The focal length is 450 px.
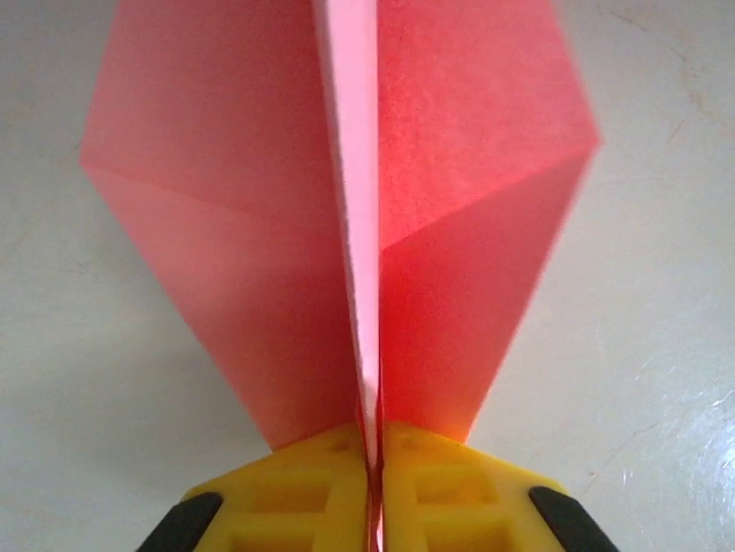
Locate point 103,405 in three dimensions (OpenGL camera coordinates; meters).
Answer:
(-0.056, -0.028, -0.095)

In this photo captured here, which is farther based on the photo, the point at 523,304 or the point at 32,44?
the point at 523,304

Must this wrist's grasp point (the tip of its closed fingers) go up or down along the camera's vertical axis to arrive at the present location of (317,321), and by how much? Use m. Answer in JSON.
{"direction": "up", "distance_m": 0.025}

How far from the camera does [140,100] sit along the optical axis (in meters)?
0.08

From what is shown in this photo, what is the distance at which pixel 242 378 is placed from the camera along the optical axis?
0.325ft

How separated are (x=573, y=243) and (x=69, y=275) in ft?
0.36

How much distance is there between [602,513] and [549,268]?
0.08 meters

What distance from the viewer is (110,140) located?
8.2cm

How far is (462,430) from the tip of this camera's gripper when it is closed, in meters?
0.03

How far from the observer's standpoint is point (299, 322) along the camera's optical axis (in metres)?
0.10

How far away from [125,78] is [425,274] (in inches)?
2.71

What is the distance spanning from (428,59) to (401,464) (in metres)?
0.07

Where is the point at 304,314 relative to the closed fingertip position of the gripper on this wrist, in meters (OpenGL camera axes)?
(-0.015, 0.027, -0.003)

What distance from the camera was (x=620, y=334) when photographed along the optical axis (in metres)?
0.12

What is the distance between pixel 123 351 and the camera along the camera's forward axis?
0.305 feet

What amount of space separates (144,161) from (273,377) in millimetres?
51

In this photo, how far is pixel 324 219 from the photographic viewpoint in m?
0.09

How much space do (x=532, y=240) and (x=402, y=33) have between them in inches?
2.09

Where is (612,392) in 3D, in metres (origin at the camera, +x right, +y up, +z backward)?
(0.067, -0.032, -0.123)

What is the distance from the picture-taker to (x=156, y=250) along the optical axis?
0.09 metres

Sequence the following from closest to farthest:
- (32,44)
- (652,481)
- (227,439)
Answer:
(32,44) → (227,439) → (652,481)

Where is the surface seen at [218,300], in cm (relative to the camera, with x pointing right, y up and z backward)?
(-3.1, -0.5, -9.4)

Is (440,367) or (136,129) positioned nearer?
(136,129)

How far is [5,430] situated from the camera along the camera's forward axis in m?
0.09

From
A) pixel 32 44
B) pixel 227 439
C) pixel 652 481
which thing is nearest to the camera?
pixel 32 44

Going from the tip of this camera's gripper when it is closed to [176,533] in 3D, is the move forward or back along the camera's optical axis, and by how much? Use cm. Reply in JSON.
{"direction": "back", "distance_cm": 3.8}

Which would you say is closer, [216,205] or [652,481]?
[216,205]
